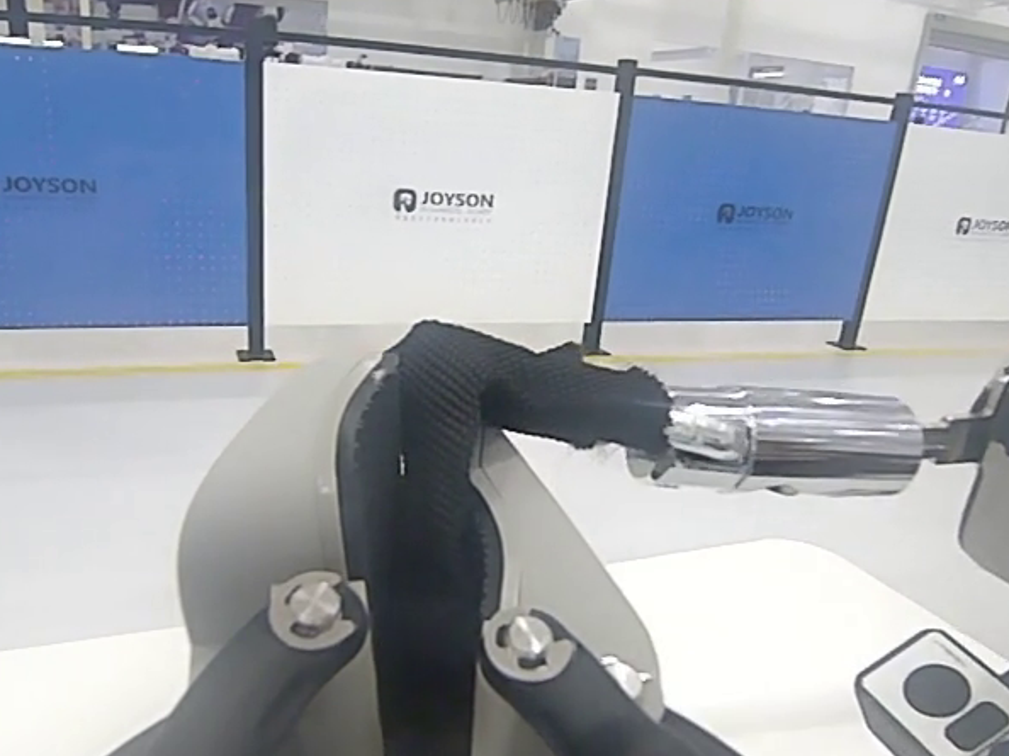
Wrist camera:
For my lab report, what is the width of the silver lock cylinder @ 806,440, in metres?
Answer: Probably around 0.018 metres.
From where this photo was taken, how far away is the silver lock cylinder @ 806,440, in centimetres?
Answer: Roughly 14.3 centimetres.
